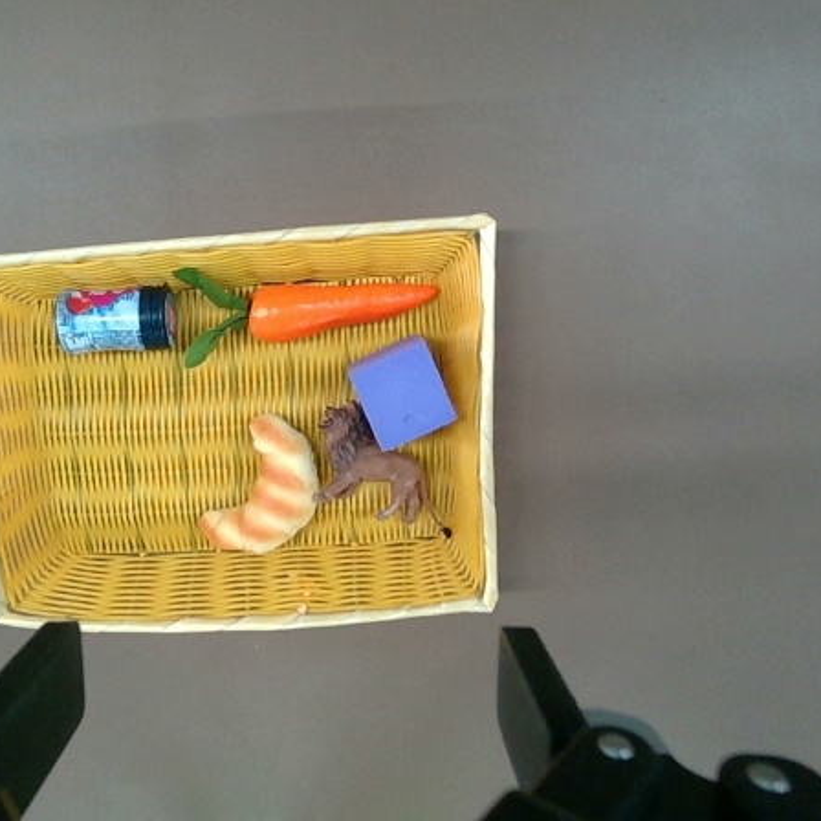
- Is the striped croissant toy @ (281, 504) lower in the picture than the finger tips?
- No.
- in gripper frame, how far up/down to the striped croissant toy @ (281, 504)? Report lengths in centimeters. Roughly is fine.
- It's 8 cm down.
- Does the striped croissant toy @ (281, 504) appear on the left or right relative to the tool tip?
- That's left.
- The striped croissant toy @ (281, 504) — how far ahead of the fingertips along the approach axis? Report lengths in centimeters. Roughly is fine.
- Approximately 37 cm.
